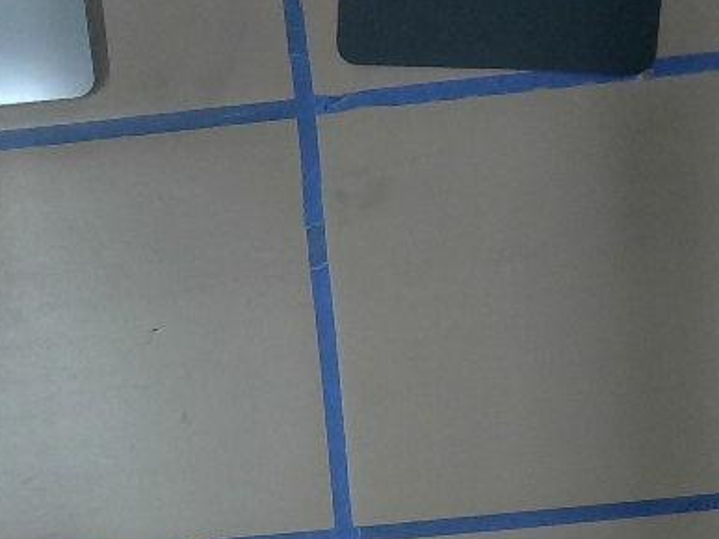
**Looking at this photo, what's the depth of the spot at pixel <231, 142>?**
45.3 cm

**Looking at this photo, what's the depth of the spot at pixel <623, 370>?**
48.4 cm

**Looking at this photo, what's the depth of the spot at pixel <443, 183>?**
46.4 cm

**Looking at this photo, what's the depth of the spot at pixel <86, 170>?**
44.9 cm

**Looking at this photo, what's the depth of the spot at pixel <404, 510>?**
48.5 cm

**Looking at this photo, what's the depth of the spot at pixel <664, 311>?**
48.1 cm

